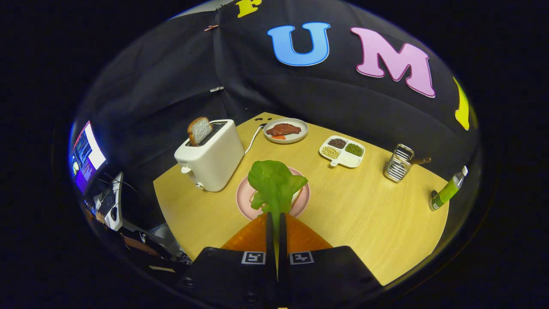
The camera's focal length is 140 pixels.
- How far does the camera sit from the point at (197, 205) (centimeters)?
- 38.2 cm
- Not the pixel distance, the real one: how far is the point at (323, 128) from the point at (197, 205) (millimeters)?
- 648 mm
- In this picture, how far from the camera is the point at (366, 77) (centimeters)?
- 36.8 cm
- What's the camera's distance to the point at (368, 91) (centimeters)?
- 41.1 cm
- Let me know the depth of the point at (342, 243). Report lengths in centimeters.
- 25.3 cm
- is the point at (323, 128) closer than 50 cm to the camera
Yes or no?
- no
